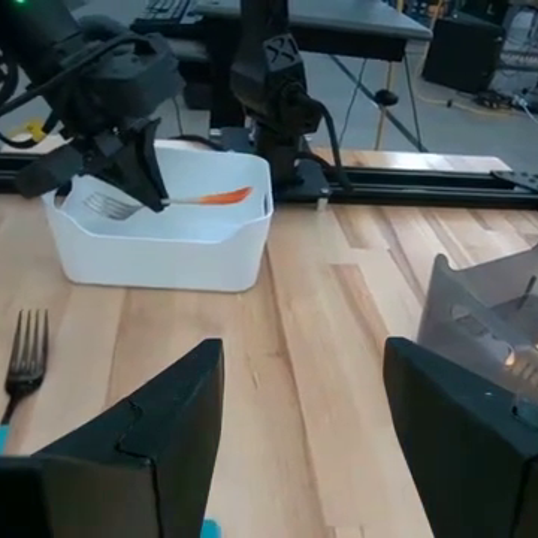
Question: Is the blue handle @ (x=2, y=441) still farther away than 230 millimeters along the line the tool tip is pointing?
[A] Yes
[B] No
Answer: [B] No

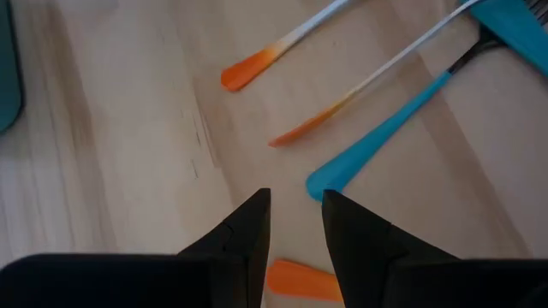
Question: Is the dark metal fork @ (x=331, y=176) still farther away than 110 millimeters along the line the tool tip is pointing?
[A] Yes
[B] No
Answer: [B] No

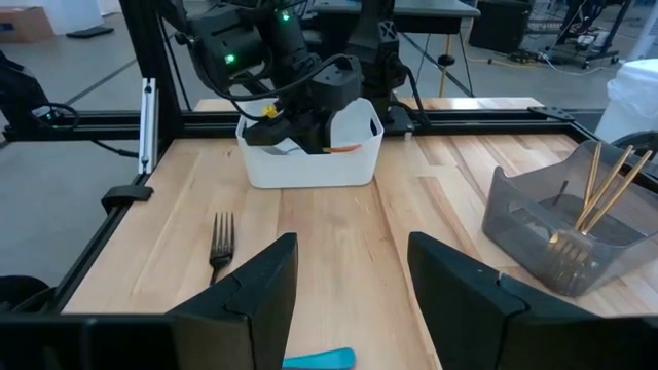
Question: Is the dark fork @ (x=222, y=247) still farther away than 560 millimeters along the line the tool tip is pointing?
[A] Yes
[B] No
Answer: [B] No

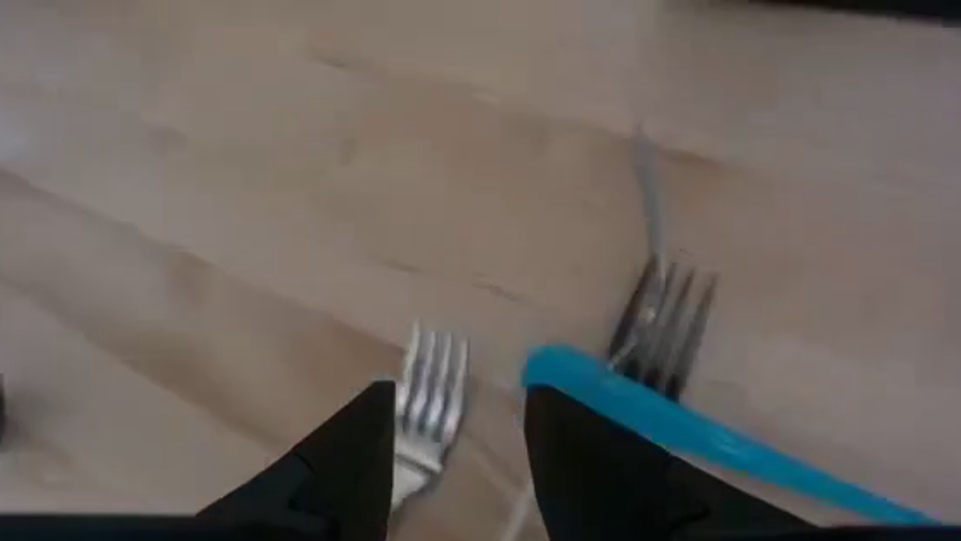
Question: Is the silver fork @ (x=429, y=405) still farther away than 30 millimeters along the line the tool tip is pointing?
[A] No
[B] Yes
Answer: [B] Yes

